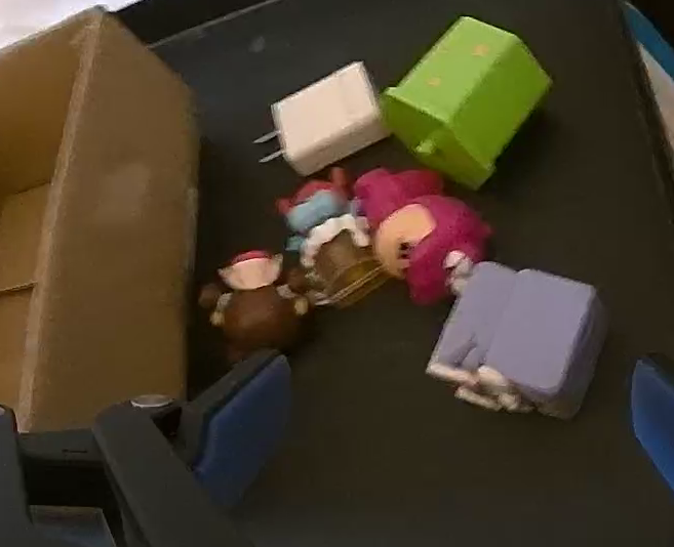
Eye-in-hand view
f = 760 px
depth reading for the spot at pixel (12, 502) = 7.2 cm
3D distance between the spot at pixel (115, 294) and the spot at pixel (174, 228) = 5.5 cm
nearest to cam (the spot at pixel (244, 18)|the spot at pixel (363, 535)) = the spot at pixel (363, 535)
